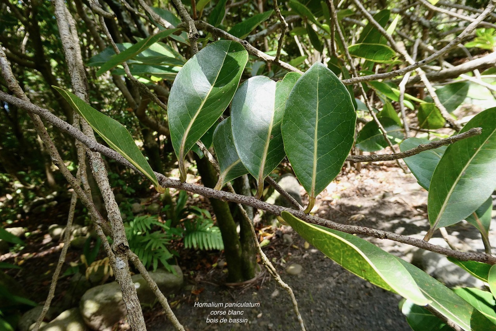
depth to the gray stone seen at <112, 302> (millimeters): 1153
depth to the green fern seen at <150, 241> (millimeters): 1407
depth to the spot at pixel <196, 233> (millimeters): 1454
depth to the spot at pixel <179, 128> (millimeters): 319
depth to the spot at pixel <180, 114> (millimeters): 319
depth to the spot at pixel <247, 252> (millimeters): 1110
